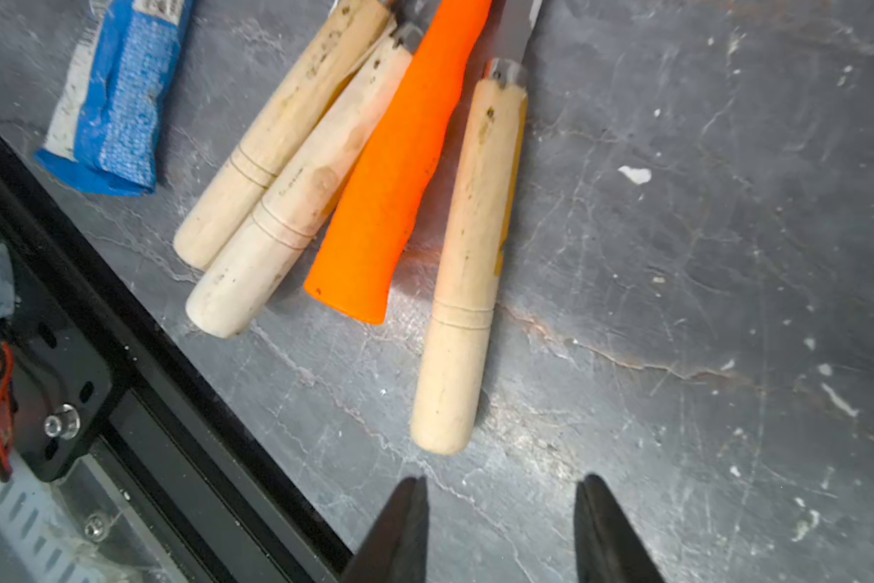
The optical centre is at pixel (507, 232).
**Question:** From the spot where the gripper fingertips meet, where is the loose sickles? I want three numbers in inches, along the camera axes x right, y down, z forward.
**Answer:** (-1.7, -3.2, 3.0)

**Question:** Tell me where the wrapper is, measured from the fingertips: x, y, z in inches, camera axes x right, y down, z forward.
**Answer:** (-6.6, -5.1, 4.6)

